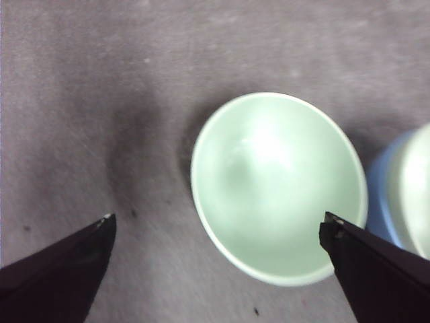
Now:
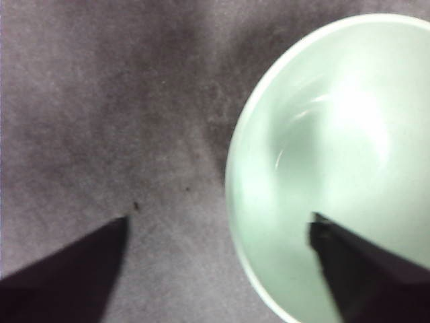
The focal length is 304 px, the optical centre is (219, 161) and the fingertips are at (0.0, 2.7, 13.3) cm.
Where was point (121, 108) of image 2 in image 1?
[126, 149]
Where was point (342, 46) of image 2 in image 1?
[252, 109]
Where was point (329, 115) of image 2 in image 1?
[253, 151]
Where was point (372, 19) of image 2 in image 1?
[266, 95]
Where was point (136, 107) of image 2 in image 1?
[135, 149]
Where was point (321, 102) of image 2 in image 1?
[246, 143]
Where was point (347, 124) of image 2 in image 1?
[264, 157]
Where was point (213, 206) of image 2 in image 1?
[186, 214]
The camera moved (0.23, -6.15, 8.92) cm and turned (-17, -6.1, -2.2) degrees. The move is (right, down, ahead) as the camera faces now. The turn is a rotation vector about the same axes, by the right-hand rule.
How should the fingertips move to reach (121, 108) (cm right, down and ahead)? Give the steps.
Same point in image 1: (126, 149)
Lens distortion: small
With the camera's turn undone = (126, 149) rotated by (17, 6.1, 2.2) degrees = (159, 53)
Disparity in y = 53 - 108 = -55 px
Pixels from centre = 53 - 161 = -108 px
Depth = (focal length × move down - pixels from centre × move ahead) / disparity = (304 × (-6.15) - (-108) × 8.92) / (-55) = (-1869.6 - (-963.36)) / (-55) = -906.24 / (-55) = 16.5 cm
Right of the camera = (x - centre x) × depth / focal length = (121 - 219) × 16.5 / 304 = -5.3 cm
Down from the camera = (y - centre y) × depth / focal length = (108 - 161) × 16.5 / 304 = -2.9 cm
Offset = (right, down, depth) - fingertips = (-5.3, -2.9, 16.5) - (0.0, 2.7, 13.3) = (-5.3, -5.6, 3.2) cm
Between the fingers? no
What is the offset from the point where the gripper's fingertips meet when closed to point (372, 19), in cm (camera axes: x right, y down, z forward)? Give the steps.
Same point in image 1: (266, 95)
Lens distortion: small
With the camera's turn undone = (266, 95) rotated by (17, 6.1, 2.2) degrees = (313, -10)
Disparity in x = 313 - 372 = -59 px
Pixels from centre = 313 - 219 = 94 px
Depth = (focal length × move right - pixels from centre × move ahead) / disparity = (304 × 0.23 - 94 × 8.92) / (-59) = (69.92 - 838.48) / (-59) = -768.56 / (-59) = 13.0 cm
Right of the camera = (x - centre x) × depth / focal length = (372 - 219) × 13.0 / 304 = 6.5 cm
Down from the camera = (y - centre y) × depth / focal length = (19 - 161) × 13.0 / 304 = -6.1 cm
Offset = (right, down, depth) - fingertips = (6.5, -6.1, 13.0) - (0.0, 2.7, 13.3) = (6.5, -8.8, -0.3) cm
Between the fingers? no
